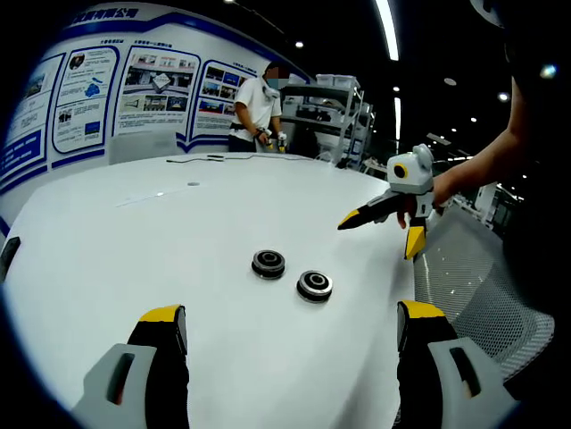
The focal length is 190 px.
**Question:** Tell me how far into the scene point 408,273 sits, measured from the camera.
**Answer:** It's roughly 29.0 cm from the lens.

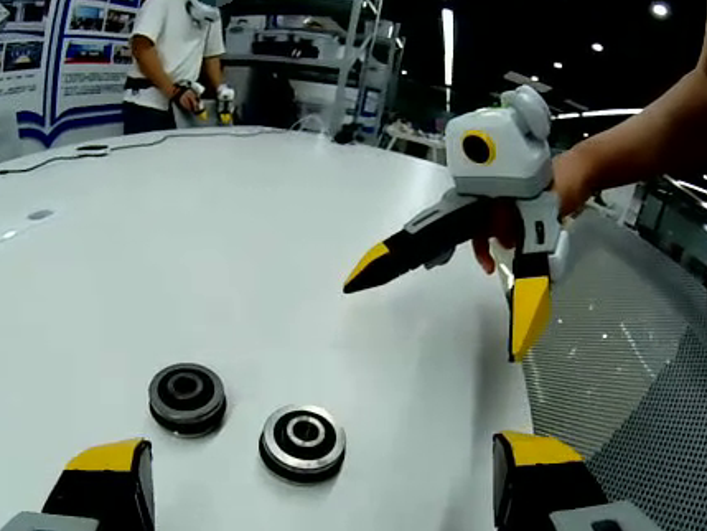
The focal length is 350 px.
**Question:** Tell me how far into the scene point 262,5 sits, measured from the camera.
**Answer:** It's roughly 213.3 cm from the lens.

